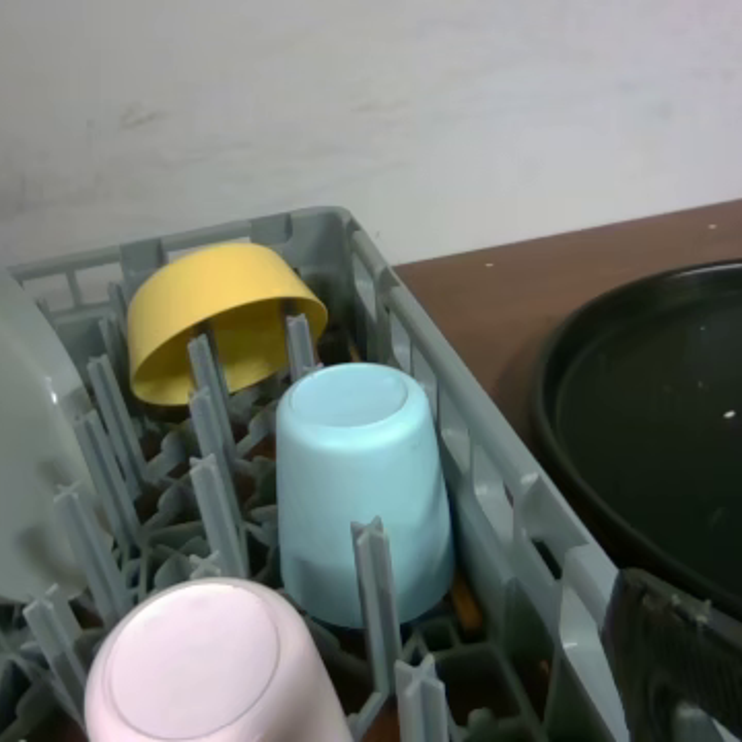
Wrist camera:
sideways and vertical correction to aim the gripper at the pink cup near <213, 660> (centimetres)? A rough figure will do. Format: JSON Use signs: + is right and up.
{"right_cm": -2, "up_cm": -6}
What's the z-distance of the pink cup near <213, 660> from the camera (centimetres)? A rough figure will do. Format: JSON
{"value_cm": 16}
